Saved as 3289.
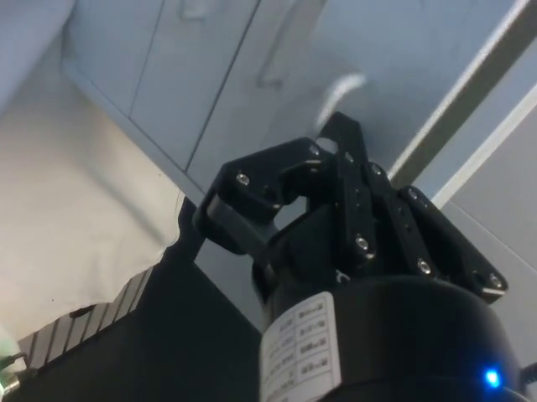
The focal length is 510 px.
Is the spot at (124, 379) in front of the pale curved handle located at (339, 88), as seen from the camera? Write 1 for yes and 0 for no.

0

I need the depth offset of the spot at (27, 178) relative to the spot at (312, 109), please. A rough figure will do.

240 millimeters

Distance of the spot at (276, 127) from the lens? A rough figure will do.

361 millimeters

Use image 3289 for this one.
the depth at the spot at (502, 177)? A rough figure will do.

1191 millimeters

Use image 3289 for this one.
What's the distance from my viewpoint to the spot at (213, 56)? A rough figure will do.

380 millimeters

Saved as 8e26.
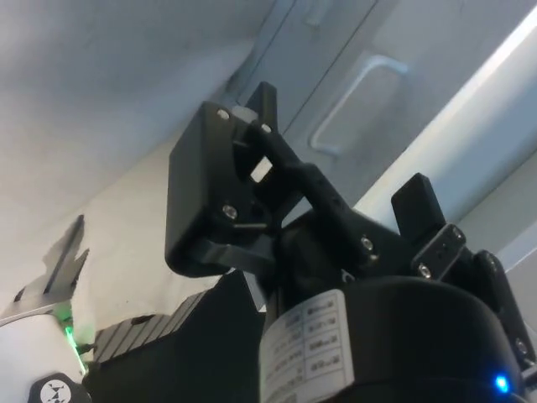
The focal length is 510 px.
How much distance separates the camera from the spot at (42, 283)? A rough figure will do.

687 millimeters

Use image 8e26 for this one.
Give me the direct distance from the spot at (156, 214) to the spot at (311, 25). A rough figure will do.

347 millimeters

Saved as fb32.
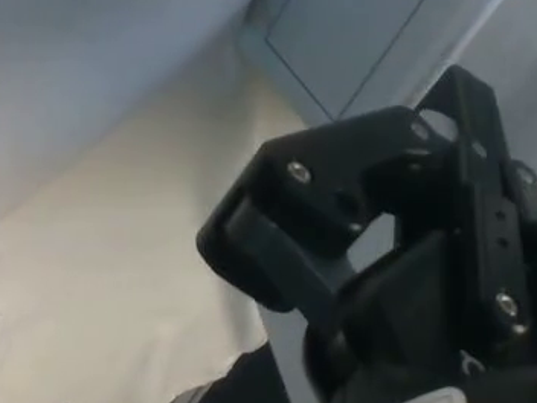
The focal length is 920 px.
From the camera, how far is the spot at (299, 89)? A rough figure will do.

575 millimeters

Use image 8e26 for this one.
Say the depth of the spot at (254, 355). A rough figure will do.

1236 millimeters

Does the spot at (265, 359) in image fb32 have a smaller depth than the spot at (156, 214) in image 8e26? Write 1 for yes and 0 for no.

0

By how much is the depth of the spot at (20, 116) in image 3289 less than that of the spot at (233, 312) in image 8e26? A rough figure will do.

769 millimeters

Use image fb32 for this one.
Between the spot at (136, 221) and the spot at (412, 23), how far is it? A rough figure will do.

289 millimeters

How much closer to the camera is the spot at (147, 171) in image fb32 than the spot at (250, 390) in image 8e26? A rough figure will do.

526 millimeters

